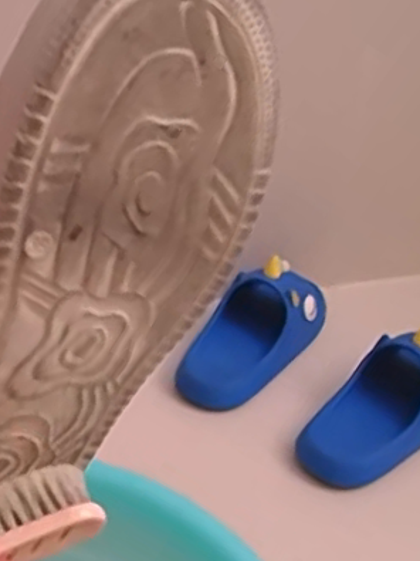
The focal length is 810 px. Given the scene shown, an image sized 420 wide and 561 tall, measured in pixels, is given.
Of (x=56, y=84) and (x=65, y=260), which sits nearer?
(x=56, y=84)

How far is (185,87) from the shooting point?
279mm

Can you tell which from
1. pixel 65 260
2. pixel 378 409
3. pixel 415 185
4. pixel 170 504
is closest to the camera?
pixel 65 260

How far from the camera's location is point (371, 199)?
1.511 metres

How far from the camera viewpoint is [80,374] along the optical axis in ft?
1.065

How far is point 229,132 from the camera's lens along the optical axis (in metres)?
0.296

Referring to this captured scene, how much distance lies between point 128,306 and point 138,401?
20.07 inches

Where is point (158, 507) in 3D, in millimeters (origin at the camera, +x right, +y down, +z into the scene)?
(-31, 139, 482)

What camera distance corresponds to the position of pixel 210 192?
11.92 inches

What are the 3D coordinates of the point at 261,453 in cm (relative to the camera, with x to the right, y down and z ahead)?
(4.9, 16.3, 75.5)

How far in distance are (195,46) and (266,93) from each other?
0.034 m

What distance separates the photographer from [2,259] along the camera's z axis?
0.277 meters

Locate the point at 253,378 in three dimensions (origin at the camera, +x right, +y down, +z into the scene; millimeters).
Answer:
(43, 99, 817)

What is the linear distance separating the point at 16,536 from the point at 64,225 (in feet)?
0.449

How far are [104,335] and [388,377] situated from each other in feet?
1.676

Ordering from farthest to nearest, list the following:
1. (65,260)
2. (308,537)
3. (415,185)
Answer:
(415,185) > (308,537) > (65,260)

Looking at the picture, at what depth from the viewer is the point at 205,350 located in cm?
83.2

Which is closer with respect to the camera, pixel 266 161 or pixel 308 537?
pixel 266 161

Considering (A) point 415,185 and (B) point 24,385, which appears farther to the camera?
(A) point 415,185

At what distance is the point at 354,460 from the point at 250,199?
45.8cm

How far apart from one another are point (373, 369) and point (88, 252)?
0.539m

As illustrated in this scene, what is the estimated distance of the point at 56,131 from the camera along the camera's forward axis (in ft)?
0.859

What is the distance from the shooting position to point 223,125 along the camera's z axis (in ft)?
0.960
